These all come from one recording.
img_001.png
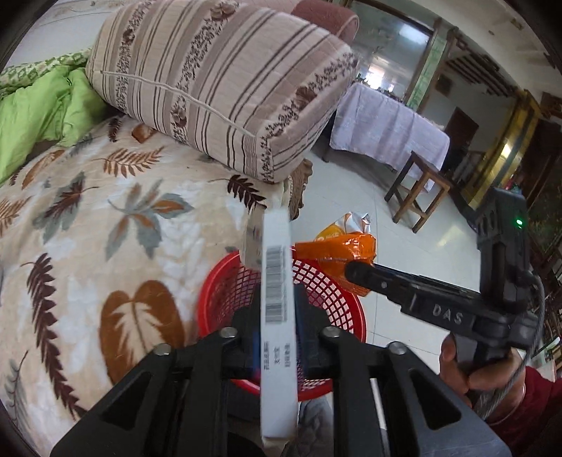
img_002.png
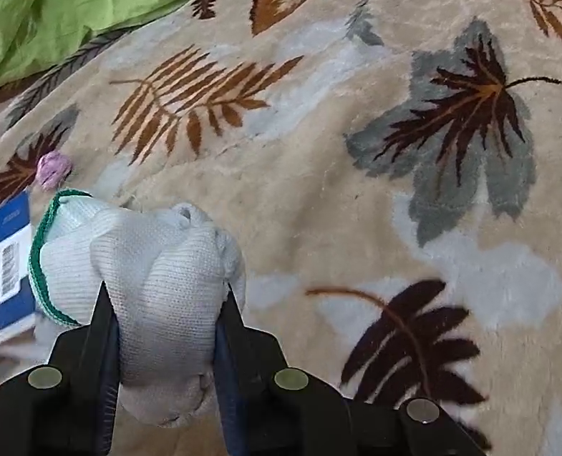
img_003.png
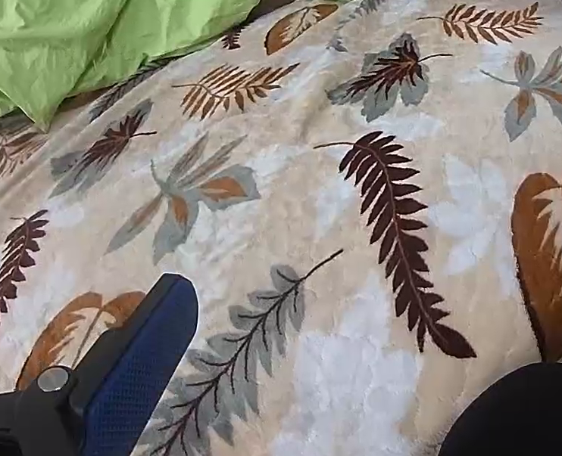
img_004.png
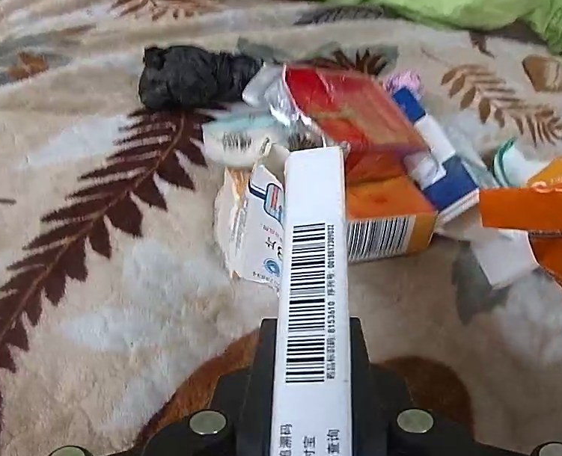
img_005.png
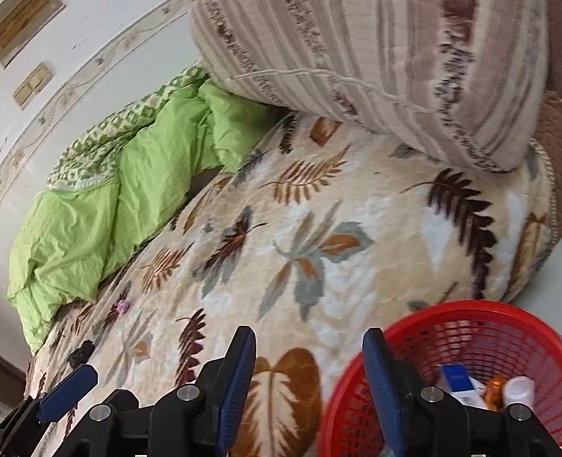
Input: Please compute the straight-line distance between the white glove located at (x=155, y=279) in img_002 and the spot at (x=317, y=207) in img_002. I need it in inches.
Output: Around 5.2 inches.
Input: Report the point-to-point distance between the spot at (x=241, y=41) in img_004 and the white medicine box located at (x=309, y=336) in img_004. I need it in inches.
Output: Around 13.0 inches.
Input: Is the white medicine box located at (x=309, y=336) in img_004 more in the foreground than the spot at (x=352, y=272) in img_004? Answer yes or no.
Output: yes
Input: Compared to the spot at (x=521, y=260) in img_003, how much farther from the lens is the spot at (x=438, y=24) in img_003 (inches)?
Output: It's 10.6 inches farther away.
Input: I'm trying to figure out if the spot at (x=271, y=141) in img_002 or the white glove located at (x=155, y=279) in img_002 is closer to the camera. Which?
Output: Looks like the white glove located at (x=155, y=279) in img_002.
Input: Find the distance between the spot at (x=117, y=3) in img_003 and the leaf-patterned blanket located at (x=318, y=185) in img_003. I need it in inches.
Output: About 19.9 inches.
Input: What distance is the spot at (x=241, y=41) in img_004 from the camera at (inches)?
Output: Maybe 14.2 inches.
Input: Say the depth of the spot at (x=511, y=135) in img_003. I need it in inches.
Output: I'd estimate 14.0 inches.
